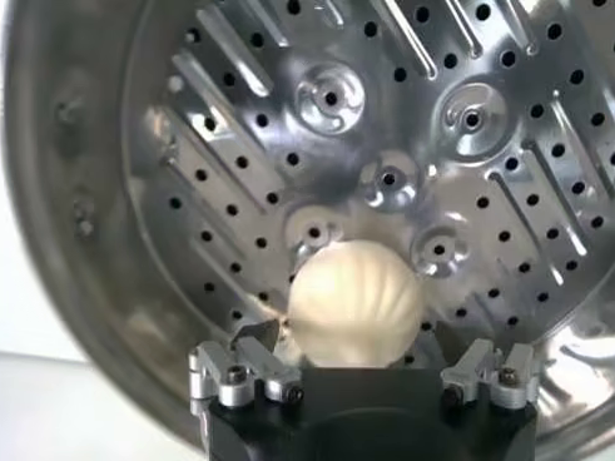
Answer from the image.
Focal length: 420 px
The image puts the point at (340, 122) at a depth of 22 centimeters.
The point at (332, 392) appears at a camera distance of 15 centimeters.
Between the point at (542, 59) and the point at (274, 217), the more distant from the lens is the point at (274, 217).
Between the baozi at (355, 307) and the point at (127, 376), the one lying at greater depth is the baozi at (355, 307).
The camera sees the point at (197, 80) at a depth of 21 centimeters.
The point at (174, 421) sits 20 centimeters from the camera.
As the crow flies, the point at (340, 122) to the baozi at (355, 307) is 10 centimeters.
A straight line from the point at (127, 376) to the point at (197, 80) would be 15 centimeters long.
